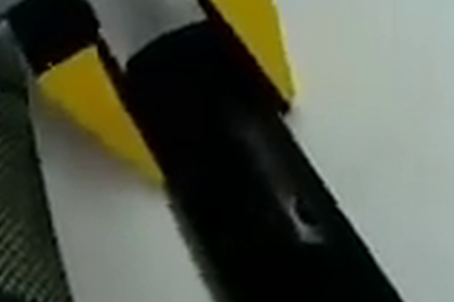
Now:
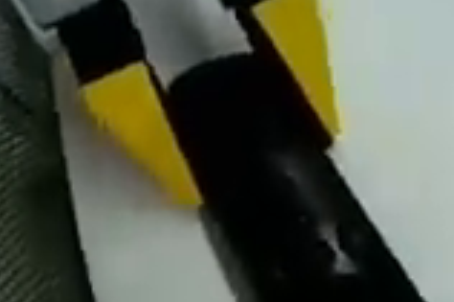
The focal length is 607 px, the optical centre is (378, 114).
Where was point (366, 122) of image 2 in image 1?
[333, 84]
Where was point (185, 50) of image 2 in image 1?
[140, 24]
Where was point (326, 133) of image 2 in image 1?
[281, 100]
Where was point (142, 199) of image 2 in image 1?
[111, 175]
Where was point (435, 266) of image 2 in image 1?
[405, 236]
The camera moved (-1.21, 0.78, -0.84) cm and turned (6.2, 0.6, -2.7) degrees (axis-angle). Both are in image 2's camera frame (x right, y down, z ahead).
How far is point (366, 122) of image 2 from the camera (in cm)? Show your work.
Match in image 1: (333, 84)
Lens distortion: small
With the camera's turn undone = (333, 84) rotated by (-6.2, -0.6, 2.7) degrees = (326, 147)
Disparity in x = 326 - 366 = -40 px
Pixels from centre = 326 - 378 = -52 px
Depth = (focal length * move right - pixels from centre * move ahead) / disparity = (607 * (-1.21) - (-52) * (-0.84)) / (-40) = (-734.47 - 43.68) / (-40) = -778.15 / (-40) = 19.5 cm
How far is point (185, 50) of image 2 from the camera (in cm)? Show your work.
Match in image 1: (140, 24)
Lens distortion: too large to triangulate
Estimated depth ≈ 22.6 cm
